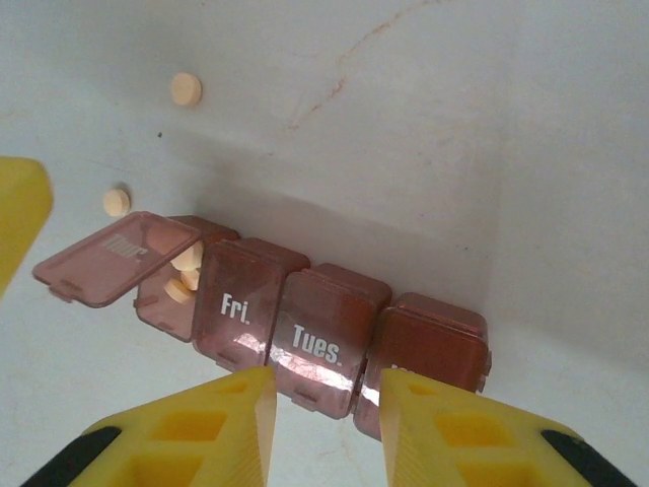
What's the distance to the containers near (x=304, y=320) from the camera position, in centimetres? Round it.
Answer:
Roughly 11 cm.
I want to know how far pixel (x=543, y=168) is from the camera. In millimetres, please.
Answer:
I'd estimate 103 mm.
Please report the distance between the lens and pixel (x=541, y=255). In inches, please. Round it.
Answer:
Looks like 4 in.
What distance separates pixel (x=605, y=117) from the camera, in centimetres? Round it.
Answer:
10 cm, roughly.
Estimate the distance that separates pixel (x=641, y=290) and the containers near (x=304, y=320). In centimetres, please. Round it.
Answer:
Roughly 9 cm in a straight line.
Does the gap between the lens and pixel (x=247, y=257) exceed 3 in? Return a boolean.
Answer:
true
